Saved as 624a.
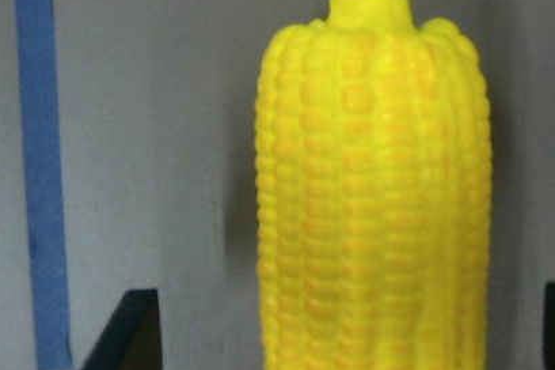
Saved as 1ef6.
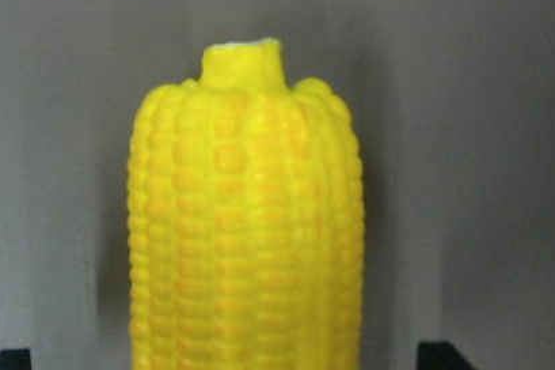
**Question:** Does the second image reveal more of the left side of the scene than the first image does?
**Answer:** No.

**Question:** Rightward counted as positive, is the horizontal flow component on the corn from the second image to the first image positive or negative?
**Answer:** Positive.

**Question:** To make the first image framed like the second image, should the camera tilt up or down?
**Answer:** Up.

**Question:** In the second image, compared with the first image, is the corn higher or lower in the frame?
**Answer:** Lower.

